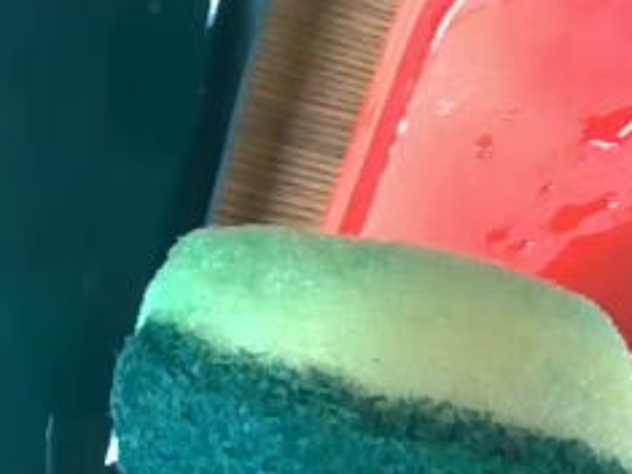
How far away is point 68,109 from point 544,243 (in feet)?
0.416

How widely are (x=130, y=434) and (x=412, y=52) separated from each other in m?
0.147

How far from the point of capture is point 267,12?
21.0 centimetres

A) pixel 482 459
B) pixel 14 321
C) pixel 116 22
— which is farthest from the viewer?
pixel 14 321

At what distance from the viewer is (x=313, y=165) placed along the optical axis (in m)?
0.225

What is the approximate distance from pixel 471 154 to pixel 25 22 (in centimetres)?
11.1

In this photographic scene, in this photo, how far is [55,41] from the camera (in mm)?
206

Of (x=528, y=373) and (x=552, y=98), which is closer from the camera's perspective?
(x=528, y=373)

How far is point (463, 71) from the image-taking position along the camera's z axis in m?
0.218

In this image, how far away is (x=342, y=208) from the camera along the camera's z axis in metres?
0.214

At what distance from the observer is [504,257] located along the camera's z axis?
0.237 meters

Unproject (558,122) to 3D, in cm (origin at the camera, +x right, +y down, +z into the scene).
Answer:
(6.1, -2.9, 22.5)

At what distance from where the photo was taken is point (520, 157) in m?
0.227

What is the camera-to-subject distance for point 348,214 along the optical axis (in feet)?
0.713

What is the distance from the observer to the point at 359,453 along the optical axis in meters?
0.072

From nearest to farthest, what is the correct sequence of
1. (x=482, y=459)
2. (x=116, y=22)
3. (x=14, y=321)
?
(x=482, y=459)
(x=116, y=22)
(x=14, y=321)

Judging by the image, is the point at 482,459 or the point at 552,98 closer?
the point at 482,459

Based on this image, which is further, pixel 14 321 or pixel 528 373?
pixel 14 321

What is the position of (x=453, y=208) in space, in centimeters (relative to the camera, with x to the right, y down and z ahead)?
(3.6, -0.7, 23.0)

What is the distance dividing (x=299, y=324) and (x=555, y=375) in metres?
0.024

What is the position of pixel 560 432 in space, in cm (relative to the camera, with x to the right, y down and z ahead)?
(2.1, 1.7, 7.4)

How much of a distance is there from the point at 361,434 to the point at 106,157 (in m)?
0.158

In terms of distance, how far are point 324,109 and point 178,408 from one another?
0.153 metres
